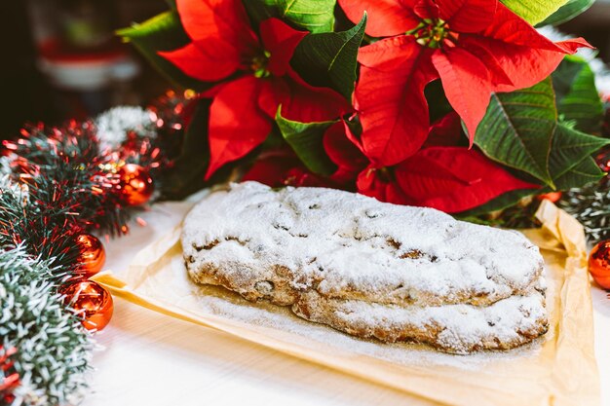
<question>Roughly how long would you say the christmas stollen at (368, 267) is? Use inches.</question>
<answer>I'd put the christmas stollen at (368, 267) at 10 in.</answer>
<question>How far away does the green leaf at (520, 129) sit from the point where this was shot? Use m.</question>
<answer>Approximately 0.63 m.</answer>
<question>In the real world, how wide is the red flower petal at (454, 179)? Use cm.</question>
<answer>Close to 5 cm.</answer>
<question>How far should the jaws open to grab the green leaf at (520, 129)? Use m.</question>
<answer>0.06 m</answer>
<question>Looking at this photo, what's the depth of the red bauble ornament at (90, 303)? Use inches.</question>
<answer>I'd say 22 in.</answer>
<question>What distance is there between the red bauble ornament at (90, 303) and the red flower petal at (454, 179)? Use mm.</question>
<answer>Straight line: 272 mm.</answer>
